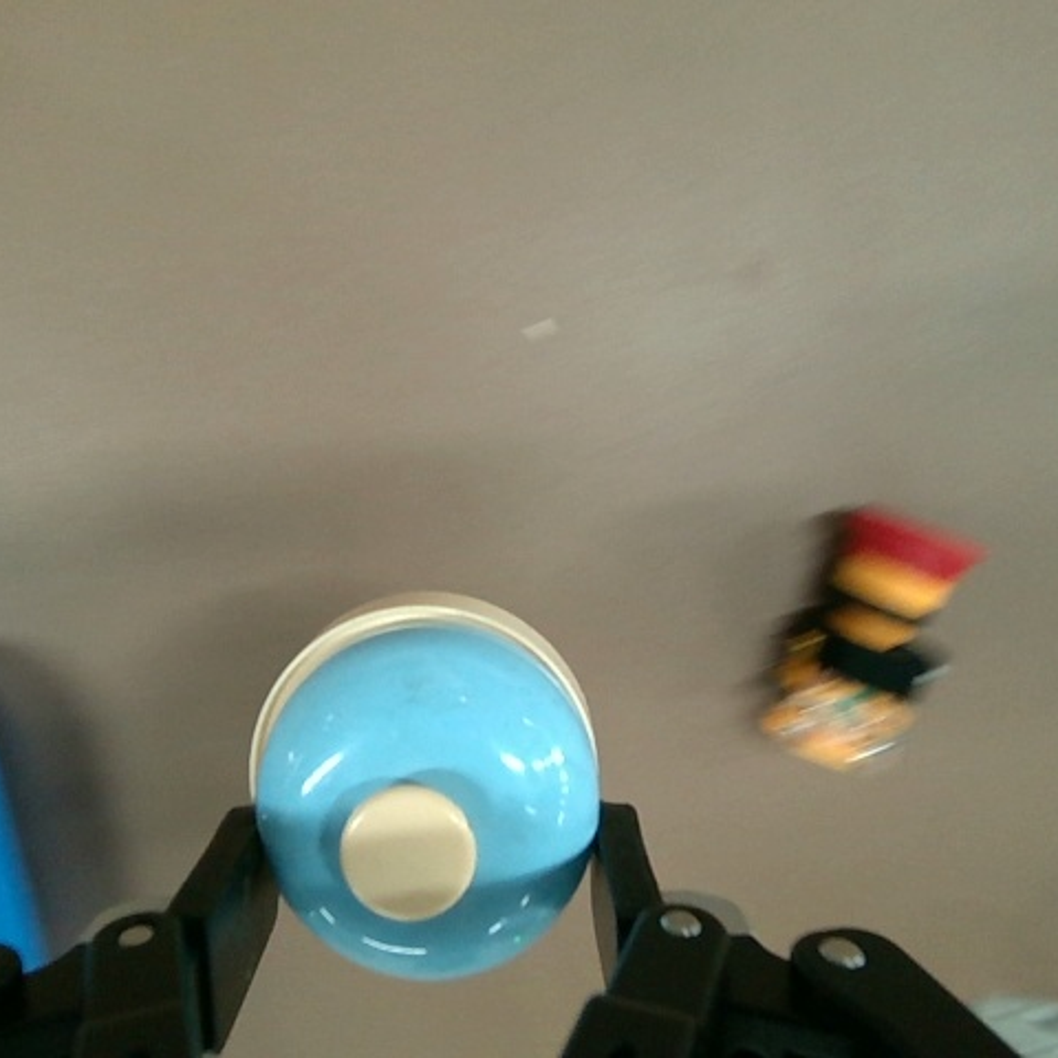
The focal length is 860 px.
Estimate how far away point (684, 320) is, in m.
0.273
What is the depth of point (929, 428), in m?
0.280
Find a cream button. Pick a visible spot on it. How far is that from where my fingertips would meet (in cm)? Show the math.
Where the fingertips would meet: at (429, 842), depth ≈ 16.4 cm
Cream button: at (408, 849), depth ≈ 12.5 cm
Forward = object depth - fingertip depth = 12.5 - 16.4 = -3.9 cm
Right of the fingertips ≈ 0.0 cm
Down from the fingertips ≈ -1.3 cm
Total distance = √(forward² + right² + down²) = √((-3.9)² + 0.0² + (-1.3)²) = 4.1 cm
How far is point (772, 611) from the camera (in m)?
0.287
